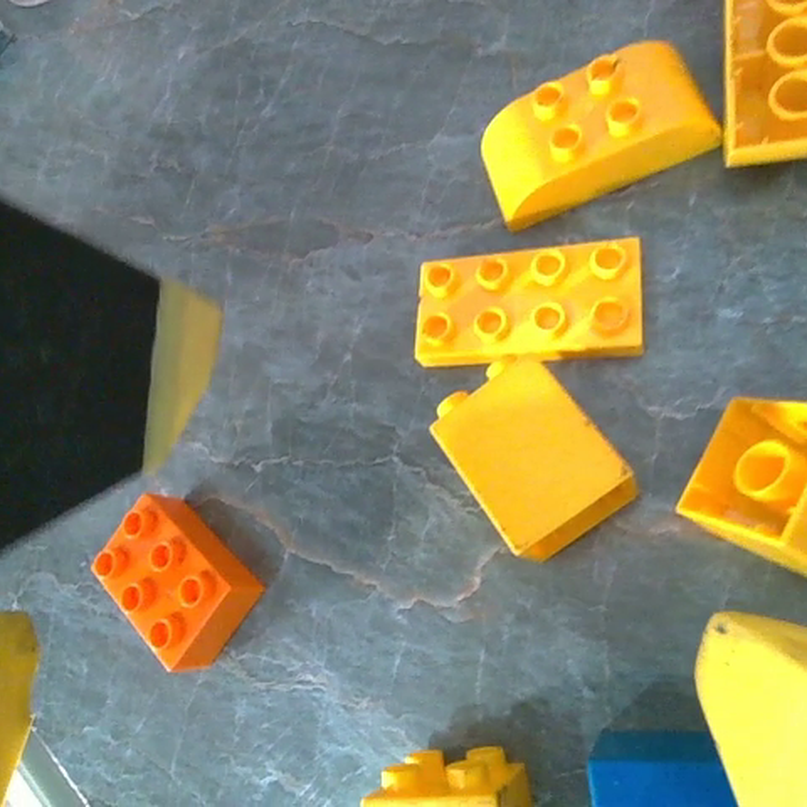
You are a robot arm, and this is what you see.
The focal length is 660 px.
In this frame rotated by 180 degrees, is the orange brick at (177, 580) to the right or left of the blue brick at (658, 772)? Right
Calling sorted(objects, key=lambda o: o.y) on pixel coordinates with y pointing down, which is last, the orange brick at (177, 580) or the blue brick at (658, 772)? The blue brick
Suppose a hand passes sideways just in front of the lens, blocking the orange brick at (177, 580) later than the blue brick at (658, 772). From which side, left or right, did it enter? Right
